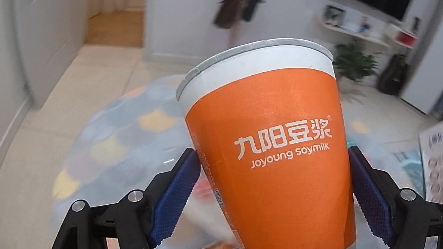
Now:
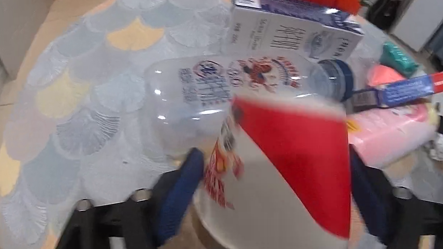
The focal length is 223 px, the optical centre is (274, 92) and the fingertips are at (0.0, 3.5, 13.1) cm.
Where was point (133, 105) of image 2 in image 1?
[155, 165]
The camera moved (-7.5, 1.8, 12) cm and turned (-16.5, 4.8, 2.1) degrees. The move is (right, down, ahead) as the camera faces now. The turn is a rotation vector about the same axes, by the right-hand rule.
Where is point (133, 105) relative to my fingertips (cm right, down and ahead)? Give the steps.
In image 1: (155, 165)
Lens distortion: too large to triangulate
Depth ~ 14.0 cm
Right of the camera ~ -10.3 cm
Down from the camera ~ 0.9 cm
From the fingertips = (right, down, depth) - fingertips = (-10.3, 0.9, 14.0) - (0.0, 3.5, 13.1) = (-10.3, -2.6, 0.9) cm
Between the fingers? no
